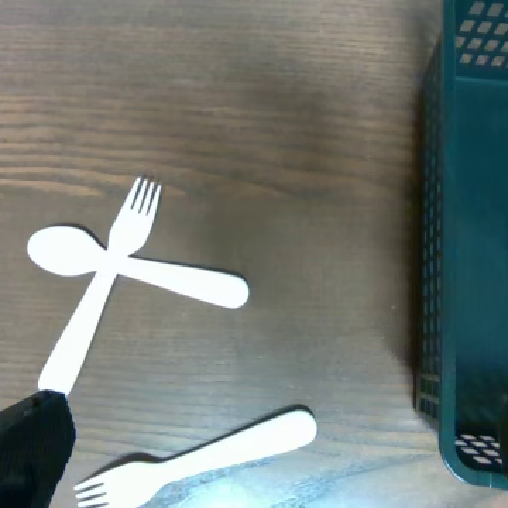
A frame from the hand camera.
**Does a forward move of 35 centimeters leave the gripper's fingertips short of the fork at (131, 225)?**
no

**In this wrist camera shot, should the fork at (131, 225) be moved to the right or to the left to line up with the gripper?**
right

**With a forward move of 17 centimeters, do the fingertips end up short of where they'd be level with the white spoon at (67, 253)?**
yes

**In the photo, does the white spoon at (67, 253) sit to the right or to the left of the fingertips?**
left

